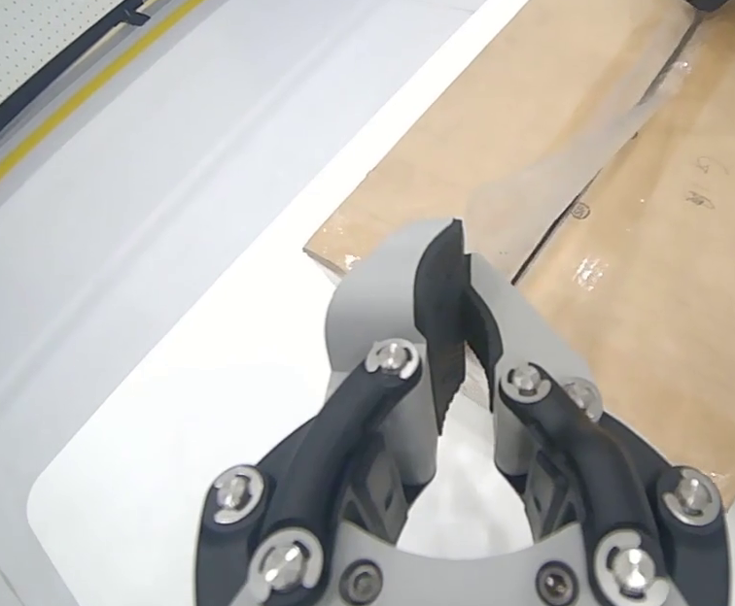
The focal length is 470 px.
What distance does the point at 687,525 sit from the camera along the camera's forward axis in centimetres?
6.3

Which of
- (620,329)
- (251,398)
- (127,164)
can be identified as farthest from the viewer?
(127,164)

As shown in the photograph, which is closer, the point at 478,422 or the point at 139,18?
the point at 478,422

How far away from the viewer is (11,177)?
5.981ft

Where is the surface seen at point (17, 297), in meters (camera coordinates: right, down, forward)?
(-1.015, -0.020, 1.524)

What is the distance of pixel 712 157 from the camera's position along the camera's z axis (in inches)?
7.86

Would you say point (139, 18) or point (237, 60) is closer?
point (237, 60)

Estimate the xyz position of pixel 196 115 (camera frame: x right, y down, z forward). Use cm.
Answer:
(-58.8, -65.0, 165.9)

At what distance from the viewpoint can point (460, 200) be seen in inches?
9.21

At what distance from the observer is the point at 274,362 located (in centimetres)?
44.0

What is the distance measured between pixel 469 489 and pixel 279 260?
280 millimetres

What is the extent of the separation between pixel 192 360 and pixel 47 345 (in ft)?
3.80

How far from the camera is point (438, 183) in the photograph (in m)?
0.25

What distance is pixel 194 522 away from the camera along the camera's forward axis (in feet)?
1.32

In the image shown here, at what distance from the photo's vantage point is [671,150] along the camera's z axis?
0.680ft

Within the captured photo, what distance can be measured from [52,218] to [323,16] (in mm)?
1160

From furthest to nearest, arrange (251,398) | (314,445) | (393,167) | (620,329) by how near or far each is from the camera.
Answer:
(251,398)
(393,167)
(620,329)
(314,445)

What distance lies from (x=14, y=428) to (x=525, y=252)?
1.47 meters

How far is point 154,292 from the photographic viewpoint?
136.3cm

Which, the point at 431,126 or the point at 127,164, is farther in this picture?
the point at 127,164

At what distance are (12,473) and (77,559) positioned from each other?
1.03 metres

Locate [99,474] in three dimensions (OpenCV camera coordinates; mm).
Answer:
(-226, 145, 448)

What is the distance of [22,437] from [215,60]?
1347mm
